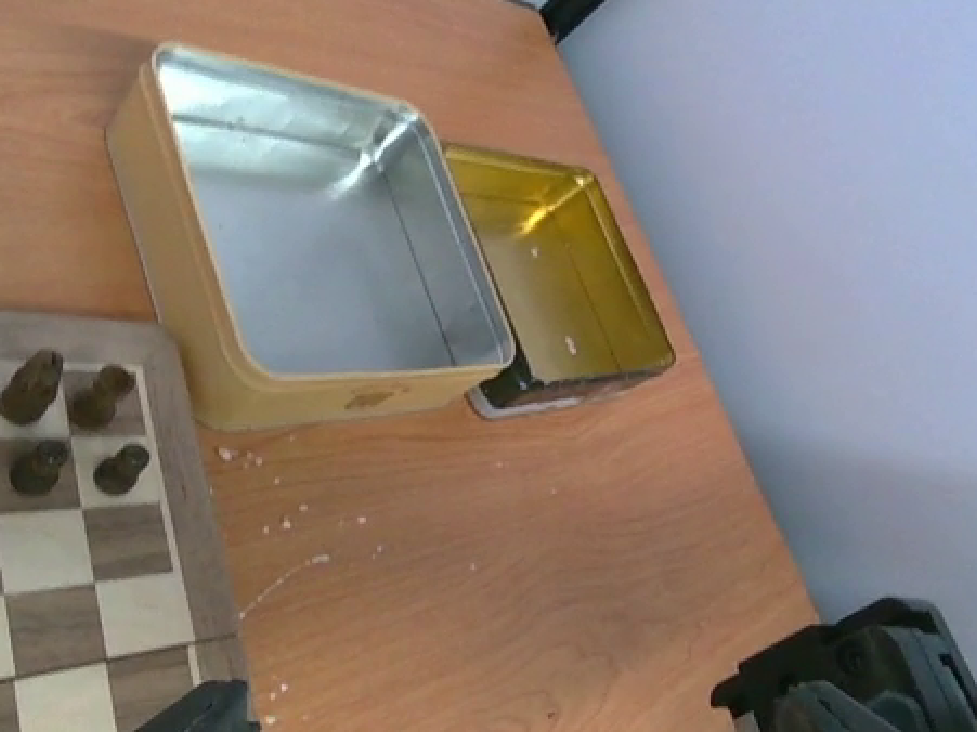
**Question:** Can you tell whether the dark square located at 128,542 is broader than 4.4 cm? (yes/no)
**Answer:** no

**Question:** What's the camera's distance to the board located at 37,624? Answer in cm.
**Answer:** 29.6 cm

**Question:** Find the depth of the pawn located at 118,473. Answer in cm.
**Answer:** 32.4 cm

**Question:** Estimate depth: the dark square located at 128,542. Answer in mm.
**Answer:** 330 mm

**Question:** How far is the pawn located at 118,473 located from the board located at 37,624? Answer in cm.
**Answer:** 6.1 cm

